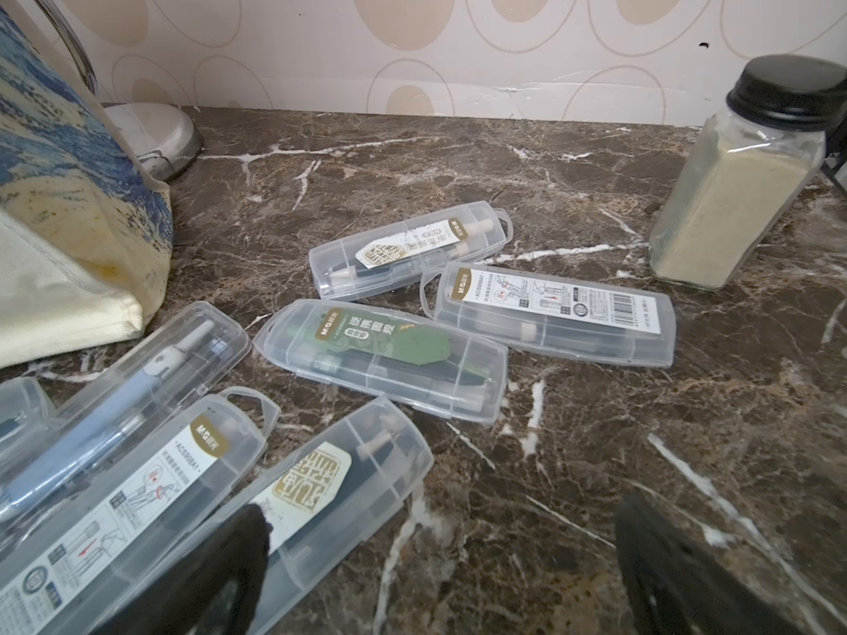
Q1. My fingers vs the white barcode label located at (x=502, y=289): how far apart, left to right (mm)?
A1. Approximately 34 mm right.

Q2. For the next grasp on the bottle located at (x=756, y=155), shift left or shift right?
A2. Right, no doubt.

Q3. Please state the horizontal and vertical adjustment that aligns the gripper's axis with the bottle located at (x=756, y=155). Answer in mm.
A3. It's 142 mm right and 77 mm up.

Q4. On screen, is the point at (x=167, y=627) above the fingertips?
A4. No.

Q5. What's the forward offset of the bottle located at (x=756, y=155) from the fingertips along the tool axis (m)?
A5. Roughly 0.112 m.

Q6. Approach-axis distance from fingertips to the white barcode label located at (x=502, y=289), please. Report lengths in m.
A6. The white barcode label located at (x=502, y=289): 0.124 m.

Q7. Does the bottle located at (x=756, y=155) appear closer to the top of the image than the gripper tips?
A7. Yes.

